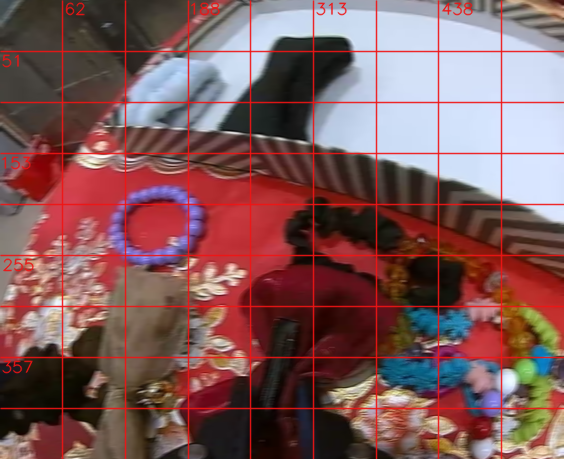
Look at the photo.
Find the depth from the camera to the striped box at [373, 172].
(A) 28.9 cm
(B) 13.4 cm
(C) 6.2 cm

B

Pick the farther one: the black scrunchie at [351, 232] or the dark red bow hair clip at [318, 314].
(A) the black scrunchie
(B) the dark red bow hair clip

A

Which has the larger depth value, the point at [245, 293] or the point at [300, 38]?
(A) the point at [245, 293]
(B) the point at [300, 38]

B

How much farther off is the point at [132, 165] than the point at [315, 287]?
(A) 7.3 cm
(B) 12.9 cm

B

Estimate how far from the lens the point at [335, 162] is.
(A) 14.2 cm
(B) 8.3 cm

A

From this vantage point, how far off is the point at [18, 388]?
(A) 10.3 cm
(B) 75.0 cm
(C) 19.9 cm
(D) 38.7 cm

A

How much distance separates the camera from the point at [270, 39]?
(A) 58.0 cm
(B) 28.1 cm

B

